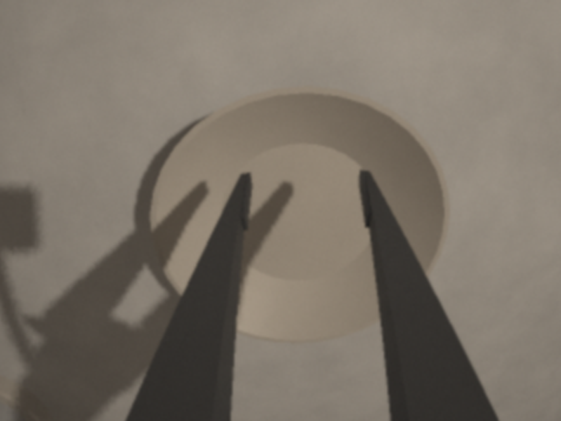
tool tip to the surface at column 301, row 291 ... 100 mm.
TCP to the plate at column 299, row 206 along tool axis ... 27 mm.
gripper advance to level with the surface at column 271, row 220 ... 23 mm.
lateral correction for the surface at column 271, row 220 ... Left.
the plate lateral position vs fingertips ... 2 mm to the left.
